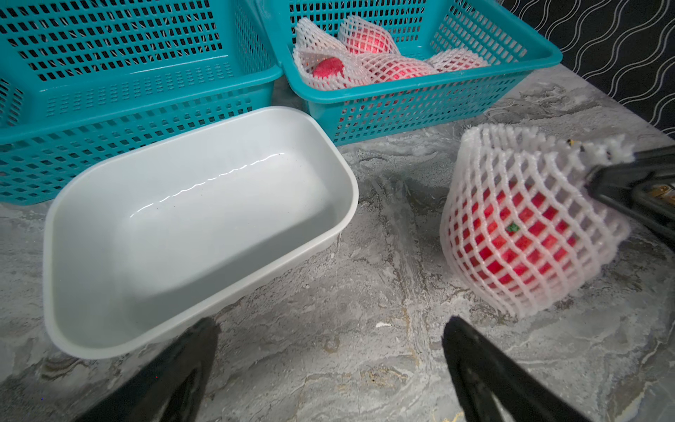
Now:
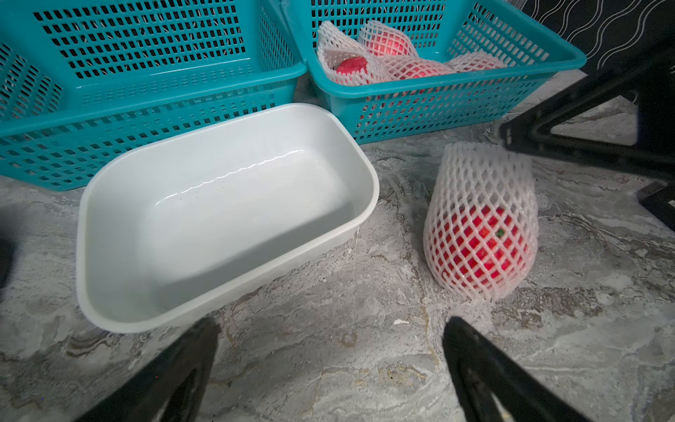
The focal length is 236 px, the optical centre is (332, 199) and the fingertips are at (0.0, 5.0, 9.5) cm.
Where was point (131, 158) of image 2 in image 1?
[101, 170]
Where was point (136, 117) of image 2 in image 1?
[104, 128]
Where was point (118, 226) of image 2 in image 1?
[90, 241]
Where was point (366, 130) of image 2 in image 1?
[347, 132]
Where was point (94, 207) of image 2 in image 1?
[63, 221]
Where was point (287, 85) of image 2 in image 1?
[263, 89]
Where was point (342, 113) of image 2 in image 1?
[320, 116]
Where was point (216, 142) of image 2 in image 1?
[193, 149]
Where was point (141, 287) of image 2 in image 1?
[118, 303]
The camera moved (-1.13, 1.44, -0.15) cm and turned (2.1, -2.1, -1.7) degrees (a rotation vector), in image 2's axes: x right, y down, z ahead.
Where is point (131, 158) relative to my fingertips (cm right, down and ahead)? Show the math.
Match in image 1: (101, 170)
Lens distortion: small
Without the rotation = (101, 170) rotated by (-2.1, 2.1, 1.7) degrees = (119, 173)
Parallax in y = 173 − 158 = 15 px
Pixels from centre = 173 − 199 = -26 px
Depth = (focal length × move down − pixels from centre × move ahead) ÷ parallax = (236 × 1.44 − (-26) × (-0.15)) ÷ 15 = (339.84 − 3.9) ÷ 15 = 335.94 ÷ 15 = 22.4 cm
Right of the camera ≈ -19.1 cm
Down from the camera ≈ -3.6 cm
From the fingertips = (right, down, depth) − fingertips = (-19.1, -3.6, 22.4) − (0.0, 5.0, 9.5) = (-19.1, -8.6, 12.9) cm
Would closing now pinch that exact spot? no
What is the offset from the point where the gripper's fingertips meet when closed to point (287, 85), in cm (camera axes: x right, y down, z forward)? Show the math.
Match in image 1: (263, 89)
Lens distortion: small, but non-square pixels can throw off triangulation
Estimated depth ≈ 26.0 cm
Right of the camera ≈ -5.0 cm
Down from the camera ≈ -11.7 cm
From the fingertips = (right, down, depth) − fingertips = (-5.0, -11.7, 26.0) − (0.0, 5.0, 9.5) = (-5.0, -16.7, 16.5) cm
Would closing now pinch that exact spot? no
